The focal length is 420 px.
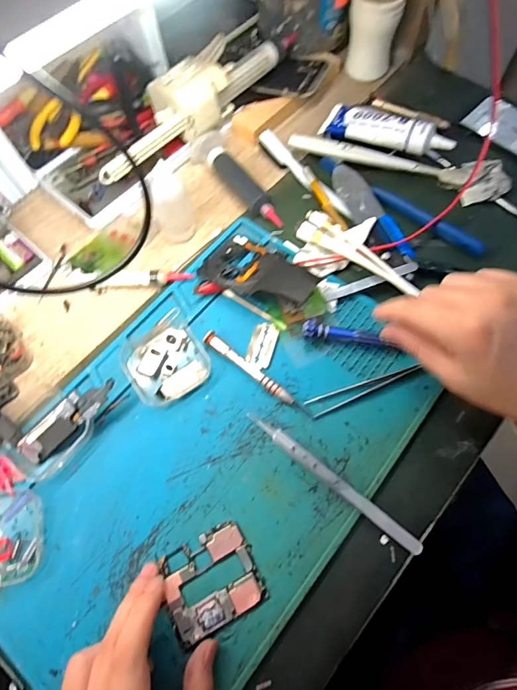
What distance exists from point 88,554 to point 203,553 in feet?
0.280

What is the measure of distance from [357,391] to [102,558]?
23.1cm

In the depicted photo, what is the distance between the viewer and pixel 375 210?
408 millimetres

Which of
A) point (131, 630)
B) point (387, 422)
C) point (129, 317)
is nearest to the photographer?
point (131, 630)

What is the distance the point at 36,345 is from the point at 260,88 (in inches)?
14.48

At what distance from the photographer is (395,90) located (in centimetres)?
50.2

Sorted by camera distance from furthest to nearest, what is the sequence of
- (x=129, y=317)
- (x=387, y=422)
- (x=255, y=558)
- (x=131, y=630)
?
(x=129, y=317) > (x=387, y=422) > (x=255, y=558) > (x=131, y=630)

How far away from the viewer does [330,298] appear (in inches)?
14.87

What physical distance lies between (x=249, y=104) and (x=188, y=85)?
0.088 meters

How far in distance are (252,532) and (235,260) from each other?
0.765 feet

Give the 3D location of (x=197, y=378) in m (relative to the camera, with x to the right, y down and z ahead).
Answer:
(-0.052, 0.028, 0.357)

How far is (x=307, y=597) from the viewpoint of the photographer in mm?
292

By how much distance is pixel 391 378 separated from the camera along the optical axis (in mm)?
351

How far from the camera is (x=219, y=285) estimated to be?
38.1cm

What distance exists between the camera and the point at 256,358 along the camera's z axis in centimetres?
36.3

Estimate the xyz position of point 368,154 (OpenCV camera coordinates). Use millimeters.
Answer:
(115, -198, 437)

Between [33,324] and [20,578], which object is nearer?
[20,578]

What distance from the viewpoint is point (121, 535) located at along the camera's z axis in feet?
1.030

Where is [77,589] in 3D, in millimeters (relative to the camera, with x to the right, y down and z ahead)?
(-129, 174, 301)

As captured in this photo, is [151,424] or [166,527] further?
[151,424]

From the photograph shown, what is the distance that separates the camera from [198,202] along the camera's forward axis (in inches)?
17.70

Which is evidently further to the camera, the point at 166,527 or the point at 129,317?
the point at 129,317
